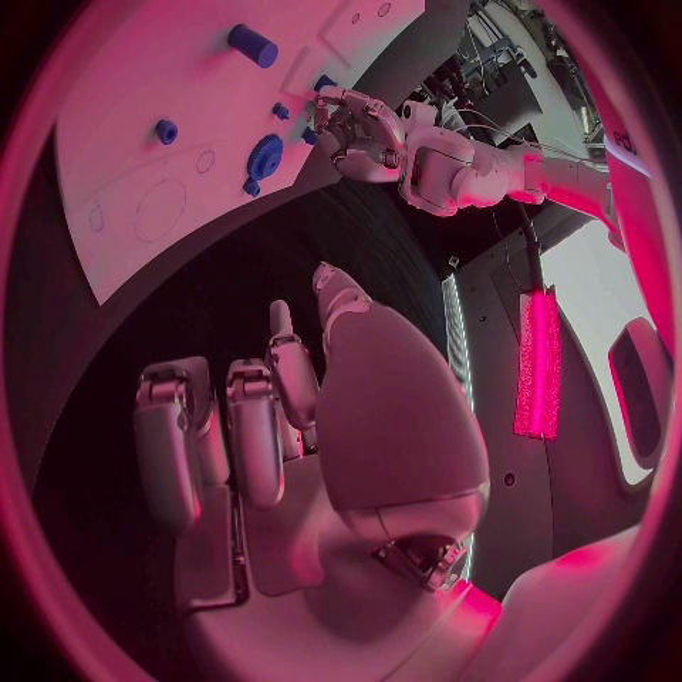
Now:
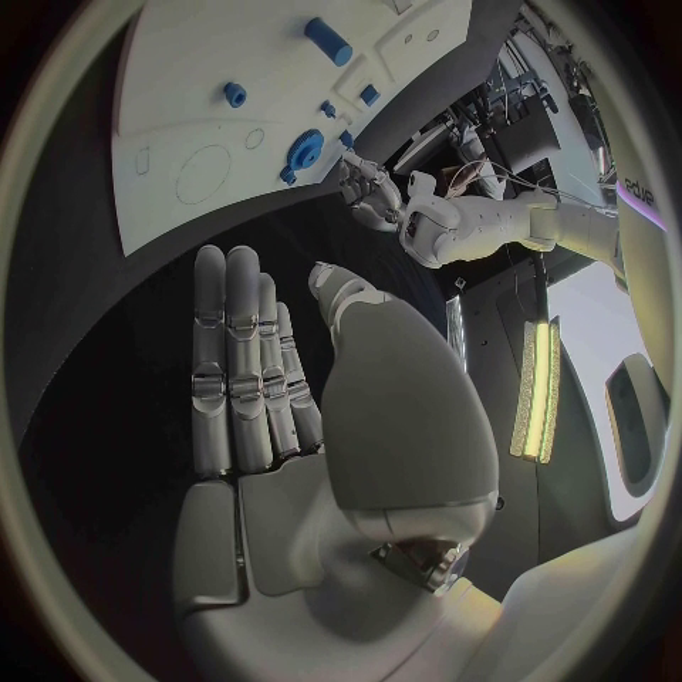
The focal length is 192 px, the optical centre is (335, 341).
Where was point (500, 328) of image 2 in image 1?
[498, 302]
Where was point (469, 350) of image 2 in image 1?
[469, 328]
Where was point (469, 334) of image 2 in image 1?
[467, 312]
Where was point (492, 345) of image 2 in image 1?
[491, 321]
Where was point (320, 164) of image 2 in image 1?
[285, 167]
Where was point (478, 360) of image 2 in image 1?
[478, 337]
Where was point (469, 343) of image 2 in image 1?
[468, 320]
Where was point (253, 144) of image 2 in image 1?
[205, 167]
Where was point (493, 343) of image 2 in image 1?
[492, 318]
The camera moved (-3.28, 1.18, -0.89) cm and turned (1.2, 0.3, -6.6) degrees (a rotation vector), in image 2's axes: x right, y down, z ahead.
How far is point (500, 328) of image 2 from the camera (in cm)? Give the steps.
Same point in image 1: (498, 302)
Lens distortion: too large to triangulate
Depth ~ 171.6 cm
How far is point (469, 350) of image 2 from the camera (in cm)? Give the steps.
Same point in image 1: (469, 328)
Lens distortion: too large to triangulate
Depth ~ 192.6 cm
